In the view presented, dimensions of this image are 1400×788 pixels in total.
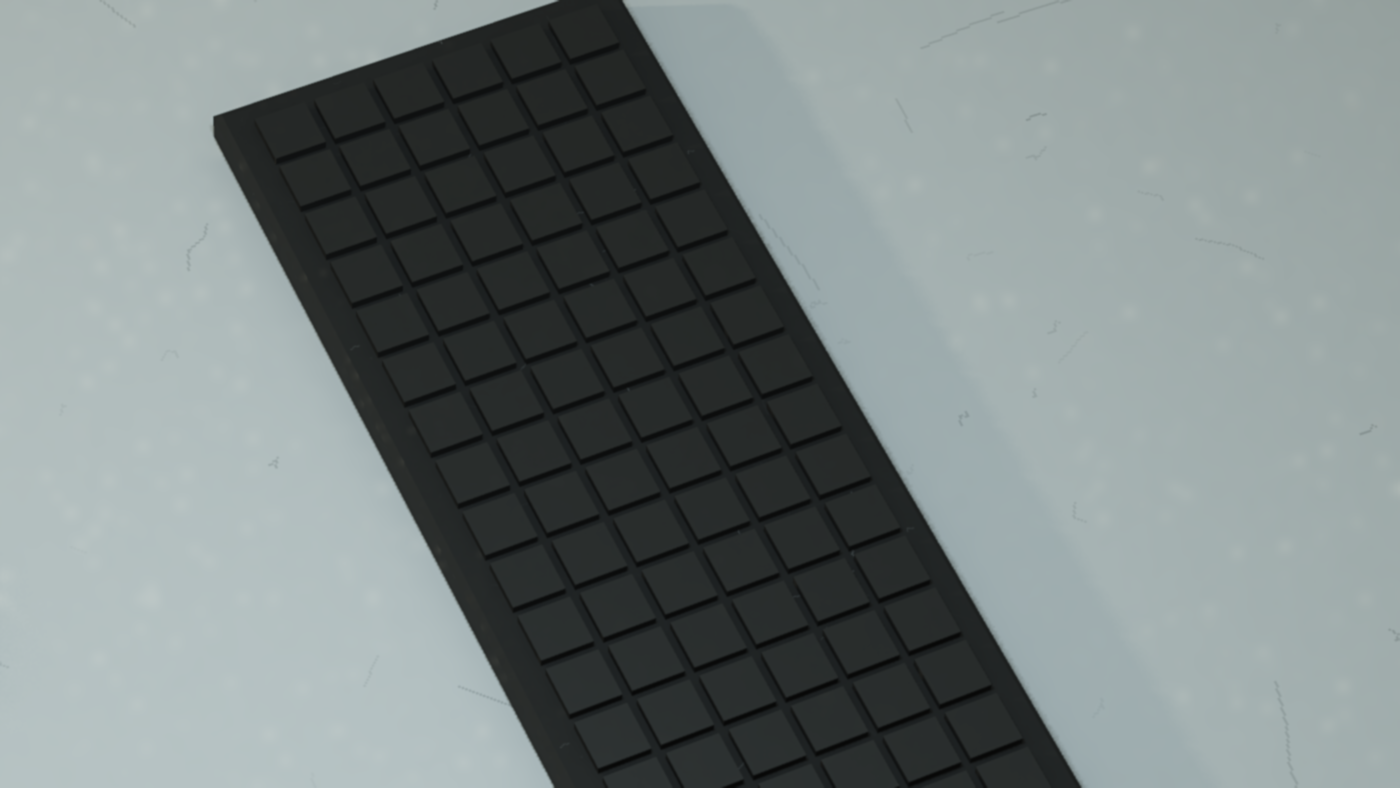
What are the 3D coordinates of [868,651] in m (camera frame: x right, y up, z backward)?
(0.047, -0.071, -1.567)

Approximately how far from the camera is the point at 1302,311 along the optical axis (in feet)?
5.454

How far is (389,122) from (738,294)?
0.394 ft

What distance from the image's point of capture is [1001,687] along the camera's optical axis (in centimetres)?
156.6

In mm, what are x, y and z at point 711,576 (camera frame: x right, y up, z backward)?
(3, -51, -1583)

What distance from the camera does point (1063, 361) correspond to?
164.8 centimetres

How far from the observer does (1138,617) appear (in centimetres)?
159.8

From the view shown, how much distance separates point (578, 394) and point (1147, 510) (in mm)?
166

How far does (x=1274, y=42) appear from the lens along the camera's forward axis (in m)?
1.720

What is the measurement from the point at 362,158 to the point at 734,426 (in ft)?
0.469

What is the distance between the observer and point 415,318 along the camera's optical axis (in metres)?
1.626

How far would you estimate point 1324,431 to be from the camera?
1.638 meters

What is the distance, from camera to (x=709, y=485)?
159.7cm

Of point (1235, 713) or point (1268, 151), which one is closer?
point (1235, 713)

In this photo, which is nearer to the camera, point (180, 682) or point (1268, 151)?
point (180, 682)

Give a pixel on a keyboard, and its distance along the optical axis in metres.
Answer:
[623,424], 1.611 metres
